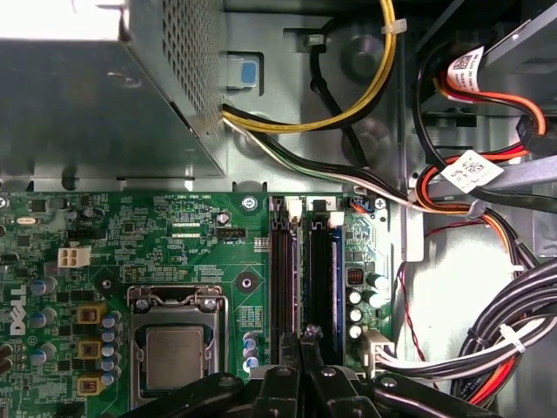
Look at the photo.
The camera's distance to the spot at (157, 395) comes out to 17.9 cm.
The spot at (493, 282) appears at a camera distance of 21.3 cm.
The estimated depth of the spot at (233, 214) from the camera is 19.0 cm.
